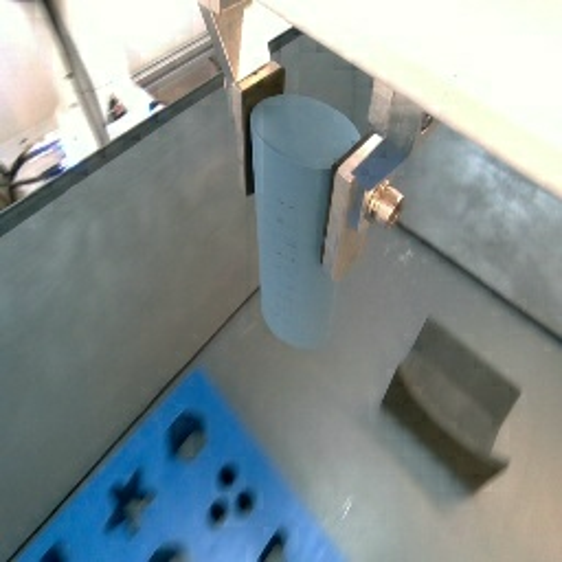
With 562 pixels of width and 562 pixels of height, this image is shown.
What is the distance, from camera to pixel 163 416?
1.218ft

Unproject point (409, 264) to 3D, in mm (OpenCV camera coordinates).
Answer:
(211, -22, 535)

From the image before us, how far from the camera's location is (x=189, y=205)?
1.476 ft

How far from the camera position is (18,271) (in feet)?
1.15

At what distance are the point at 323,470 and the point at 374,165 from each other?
342 millimetres

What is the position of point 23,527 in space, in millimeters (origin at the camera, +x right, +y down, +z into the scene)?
(-259, 189, 351)

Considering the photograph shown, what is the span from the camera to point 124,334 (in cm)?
40.6

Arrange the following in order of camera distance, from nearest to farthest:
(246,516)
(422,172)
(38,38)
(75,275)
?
(246,516) → (75,275) → (38,38) → (422,172)

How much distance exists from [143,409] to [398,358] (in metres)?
0.33

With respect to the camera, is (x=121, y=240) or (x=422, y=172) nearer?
(x=121, y=240)

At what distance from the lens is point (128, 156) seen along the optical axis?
16.09 inches

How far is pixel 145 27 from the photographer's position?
33.87 inches

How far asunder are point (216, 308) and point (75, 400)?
0.602 feet

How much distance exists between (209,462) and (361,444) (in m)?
0.18

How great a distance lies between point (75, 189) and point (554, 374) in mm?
615

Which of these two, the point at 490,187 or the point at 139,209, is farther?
the point at 490,187

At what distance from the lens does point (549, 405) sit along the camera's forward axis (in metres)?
0.43

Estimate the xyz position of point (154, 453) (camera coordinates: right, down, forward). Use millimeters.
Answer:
(-123, 131, 352)

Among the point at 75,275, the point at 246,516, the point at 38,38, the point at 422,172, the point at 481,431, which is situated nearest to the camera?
the point at 246,516

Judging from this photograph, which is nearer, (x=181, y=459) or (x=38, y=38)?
(x=181, y=459)

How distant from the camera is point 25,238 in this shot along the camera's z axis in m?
0.35

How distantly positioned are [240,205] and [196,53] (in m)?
0.61

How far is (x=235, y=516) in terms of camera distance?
0.32 m
